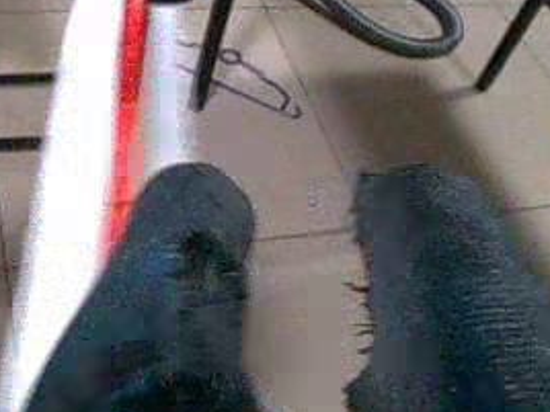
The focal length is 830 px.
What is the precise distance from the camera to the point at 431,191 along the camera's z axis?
8.8cm

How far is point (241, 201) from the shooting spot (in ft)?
0.318

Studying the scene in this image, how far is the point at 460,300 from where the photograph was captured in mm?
70

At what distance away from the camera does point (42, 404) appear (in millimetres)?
66
